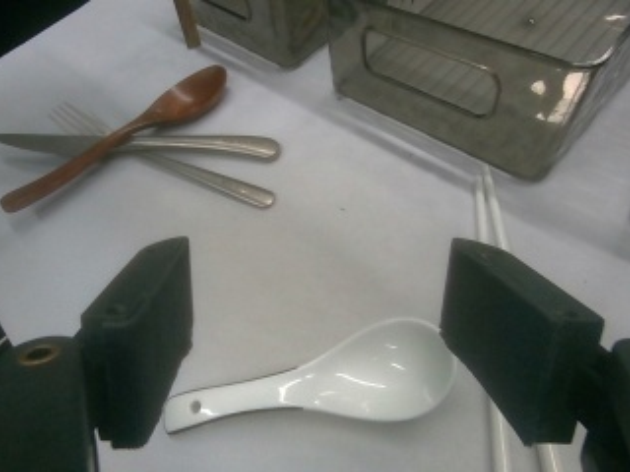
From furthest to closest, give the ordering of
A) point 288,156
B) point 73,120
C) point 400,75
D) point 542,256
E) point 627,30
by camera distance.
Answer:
point 73,120
point 288,156
point 400,75
point 542,256
point 627,30

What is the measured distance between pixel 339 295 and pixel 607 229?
13.8 centimetres

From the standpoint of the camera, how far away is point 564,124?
21.0 centimetres

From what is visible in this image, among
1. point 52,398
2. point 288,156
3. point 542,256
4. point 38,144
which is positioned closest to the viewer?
point 52,398

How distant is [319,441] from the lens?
189 mm

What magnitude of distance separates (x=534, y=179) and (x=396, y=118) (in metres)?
0.09

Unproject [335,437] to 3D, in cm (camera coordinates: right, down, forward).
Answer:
(0.9, 8.9, 18.9)

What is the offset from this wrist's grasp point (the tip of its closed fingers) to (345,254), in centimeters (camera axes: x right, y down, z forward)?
(1.7, 0.4, 12.4)

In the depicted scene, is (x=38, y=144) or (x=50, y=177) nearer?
(x=50, y=177)

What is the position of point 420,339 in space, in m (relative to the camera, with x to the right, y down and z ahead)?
(0.045, 0.044, 0.188)

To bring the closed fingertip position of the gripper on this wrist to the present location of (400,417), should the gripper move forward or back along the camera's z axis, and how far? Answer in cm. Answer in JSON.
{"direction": "forward", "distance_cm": 6.4}

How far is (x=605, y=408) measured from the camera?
65 millimetres

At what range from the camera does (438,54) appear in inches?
8.79

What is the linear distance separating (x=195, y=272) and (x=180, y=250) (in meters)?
0.16

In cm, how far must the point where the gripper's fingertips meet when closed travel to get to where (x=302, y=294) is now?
11.8

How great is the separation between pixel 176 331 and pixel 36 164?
30.2 cm

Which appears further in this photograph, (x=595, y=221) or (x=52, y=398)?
(x=595, y=221)

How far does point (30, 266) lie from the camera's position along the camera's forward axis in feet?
0.85

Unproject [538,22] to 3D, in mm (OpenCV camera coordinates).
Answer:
(157, -151, 315)

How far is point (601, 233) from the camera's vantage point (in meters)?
0.23

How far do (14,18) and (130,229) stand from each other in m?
0.99

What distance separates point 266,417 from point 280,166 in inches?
6.02

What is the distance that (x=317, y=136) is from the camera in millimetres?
287

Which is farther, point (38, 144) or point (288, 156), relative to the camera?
point (38, 144)

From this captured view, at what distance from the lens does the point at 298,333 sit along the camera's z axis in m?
0.22

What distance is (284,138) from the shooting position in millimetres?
291

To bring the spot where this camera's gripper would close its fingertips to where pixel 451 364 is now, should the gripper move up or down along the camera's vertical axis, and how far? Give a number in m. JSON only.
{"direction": "down", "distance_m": 0.045}
